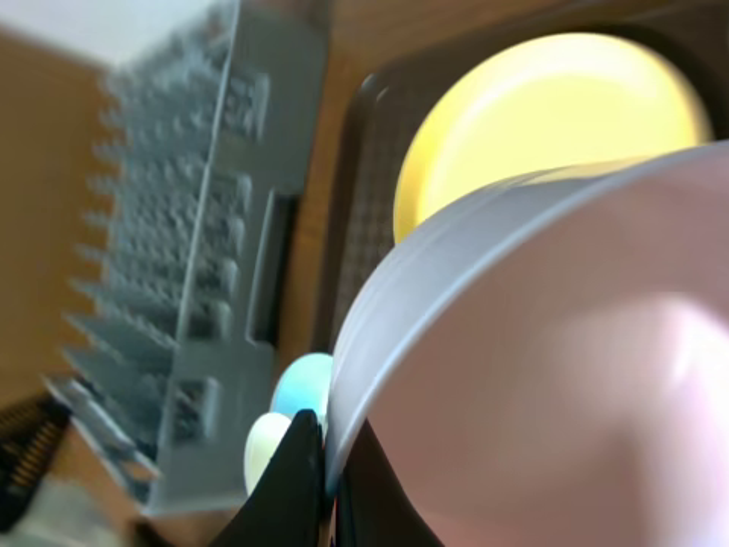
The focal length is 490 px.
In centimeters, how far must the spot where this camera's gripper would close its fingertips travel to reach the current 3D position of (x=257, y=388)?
39.9

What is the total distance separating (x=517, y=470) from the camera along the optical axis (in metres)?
0.125

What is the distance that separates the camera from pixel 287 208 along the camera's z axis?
19.03 inches

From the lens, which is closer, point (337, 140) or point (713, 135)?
point (713, 135)

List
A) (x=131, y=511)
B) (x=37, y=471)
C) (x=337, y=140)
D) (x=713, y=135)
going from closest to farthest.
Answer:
(x=713, y=135) → (x=37, y=471) → (x=337, y=140) → (x=131, y=511)

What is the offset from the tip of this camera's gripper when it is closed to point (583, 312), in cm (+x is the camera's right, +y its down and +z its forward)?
(6.0, -2.5, 2.7)

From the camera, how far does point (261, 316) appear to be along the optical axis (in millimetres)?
479

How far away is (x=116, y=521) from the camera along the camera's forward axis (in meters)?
0.708

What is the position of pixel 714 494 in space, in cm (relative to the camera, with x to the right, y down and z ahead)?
(7.9, 5.0, 11.7)

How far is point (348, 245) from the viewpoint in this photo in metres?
0.425

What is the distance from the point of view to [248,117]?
0.446 m

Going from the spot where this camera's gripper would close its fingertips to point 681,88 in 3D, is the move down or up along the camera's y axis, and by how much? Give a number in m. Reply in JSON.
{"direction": "up", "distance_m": 0.125}

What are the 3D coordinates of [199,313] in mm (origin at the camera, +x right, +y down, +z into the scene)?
(-149, 36, 434)

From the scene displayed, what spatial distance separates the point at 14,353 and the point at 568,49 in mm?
952

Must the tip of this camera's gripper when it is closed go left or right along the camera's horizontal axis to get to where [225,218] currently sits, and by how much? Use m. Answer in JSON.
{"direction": "left", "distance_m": 0.120}

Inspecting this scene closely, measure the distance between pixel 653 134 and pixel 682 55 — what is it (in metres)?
0.043

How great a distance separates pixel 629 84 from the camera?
27.2 centimetres

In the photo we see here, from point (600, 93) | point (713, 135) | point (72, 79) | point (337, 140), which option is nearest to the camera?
point (713, 135)

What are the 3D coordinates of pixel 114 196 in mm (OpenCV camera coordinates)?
(-435, -134, 821)

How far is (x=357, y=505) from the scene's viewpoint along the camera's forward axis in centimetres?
6.5

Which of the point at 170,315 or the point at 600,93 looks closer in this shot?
the point at 600,93

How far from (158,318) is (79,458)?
0.400 metres

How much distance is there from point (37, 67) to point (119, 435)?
2.166 ft

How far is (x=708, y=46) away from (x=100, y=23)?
82.7 centimetres

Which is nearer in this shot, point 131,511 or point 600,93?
point 600,93

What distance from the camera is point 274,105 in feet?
1.505

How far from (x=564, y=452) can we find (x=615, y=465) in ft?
0.040
